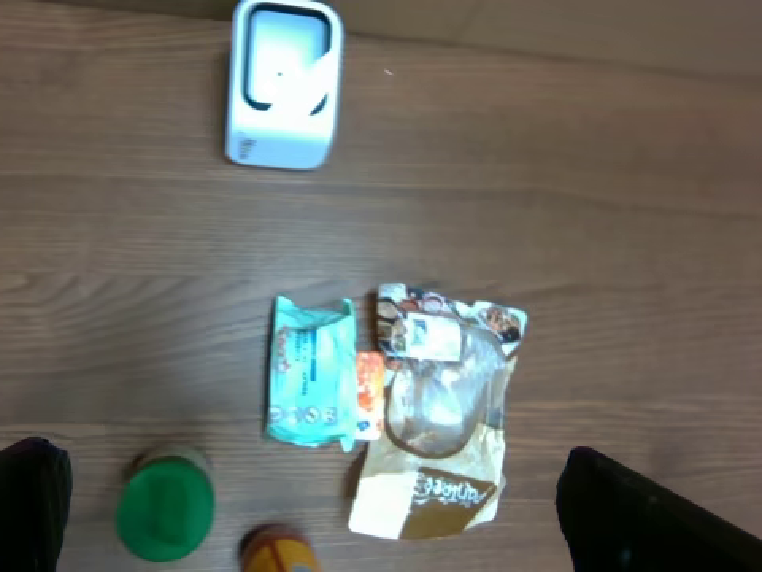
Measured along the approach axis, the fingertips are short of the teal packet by 11 in.
